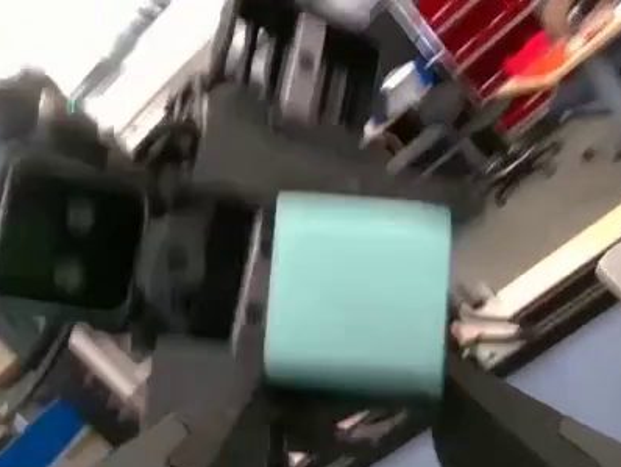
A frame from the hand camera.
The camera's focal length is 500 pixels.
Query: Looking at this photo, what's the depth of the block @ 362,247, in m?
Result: 0.091 metres, roughly.
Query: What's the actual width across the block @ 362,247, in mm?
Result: Close to 31 millimetres.
